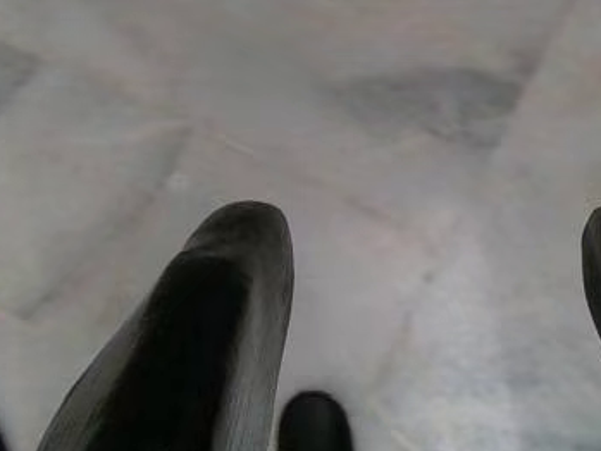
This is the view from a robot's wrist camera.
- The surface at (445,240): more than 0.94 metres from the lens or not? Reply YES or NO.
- NO
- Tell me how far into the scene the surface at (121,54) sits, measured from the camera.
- 0.745 metres
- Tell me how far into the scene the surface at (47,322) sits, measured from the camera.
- 0.699 metres
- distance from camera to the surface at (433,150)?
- 0.691 metres
